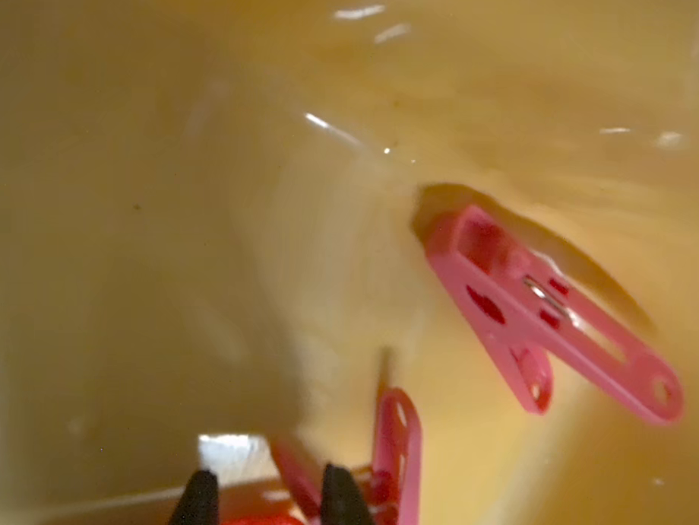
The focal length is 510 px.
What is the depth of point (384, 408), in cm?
10.9
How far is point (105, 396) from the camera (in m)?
0.091
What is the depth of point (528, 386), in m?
0.108
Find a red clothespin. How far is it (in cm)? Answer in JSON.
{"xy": [526, 311], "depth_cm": 9.5}
